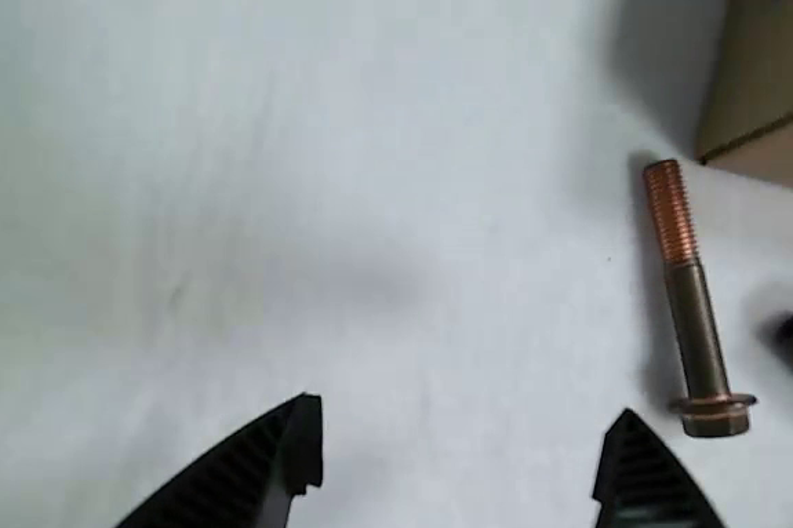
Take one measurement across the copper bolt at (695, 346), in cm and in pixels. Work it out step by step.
Physical size ≈ 6.7 cm
Opposite edges: (645, 193), (724, 435)
Apparent size = √((724 - 645)² + (435 - 193)²) = 255 px
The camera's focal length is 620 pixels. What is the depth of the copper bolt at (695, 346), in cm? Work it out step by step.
Distance = focal length · physical size / apparent size = 620 · 6.7 / 255 = 16.3 cm
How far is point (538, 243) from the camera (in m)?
0.171
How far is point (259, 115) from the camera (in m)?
0.172
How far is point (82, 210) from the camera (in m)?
0.171
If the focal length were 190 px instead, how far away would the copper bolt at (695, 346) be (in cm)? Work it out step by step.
Distance = focal length · physical size / apparent size = 190 · 6.7 / 255 = 5.0 cm
